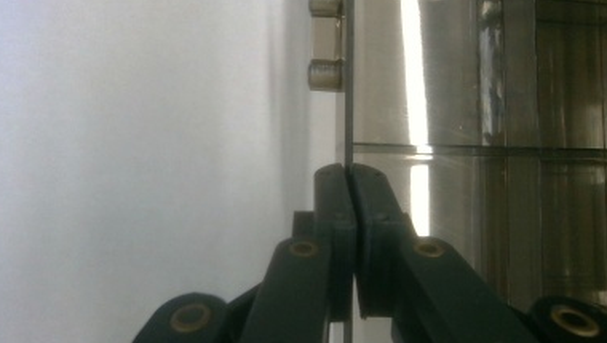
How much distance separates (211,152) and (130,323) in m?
0.08

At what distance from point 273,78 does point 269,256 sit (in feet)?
0.27

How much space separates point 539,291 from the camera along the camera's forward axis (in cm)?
15.9

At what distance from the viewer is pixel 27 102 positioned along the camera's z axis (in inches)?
5.98

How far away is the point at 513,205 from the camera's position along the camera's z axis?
16.5 cm

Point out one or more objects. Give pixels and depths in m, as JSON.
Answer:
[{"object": "small metal fitting", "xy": [326, 37], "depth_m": 0.101}]

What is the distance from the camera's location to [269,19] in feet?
0.54

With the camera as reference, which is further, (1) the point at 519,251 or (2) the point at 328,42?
(1) the point at 519,251

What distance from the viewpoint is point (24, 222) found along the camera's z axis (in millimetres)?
150

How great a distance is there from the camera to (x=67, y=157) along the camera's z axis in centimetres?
15.3

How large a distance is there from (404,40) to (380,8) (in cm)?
2.0

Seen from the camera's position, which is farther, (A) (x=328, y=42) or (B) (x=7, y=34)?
(B) (x=7, y=34)

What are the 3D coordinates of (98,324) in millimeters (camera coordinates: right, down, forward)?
(-87, 65, 151)

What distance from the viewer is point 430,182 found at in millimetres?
166

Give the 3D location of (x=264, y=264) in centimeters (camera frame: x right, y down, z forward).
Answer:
(-1.8, 4.2, 15.9)

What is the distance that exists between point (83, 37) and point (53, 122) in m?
0.04

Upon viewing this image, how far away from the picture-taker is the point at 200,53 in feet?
0.52
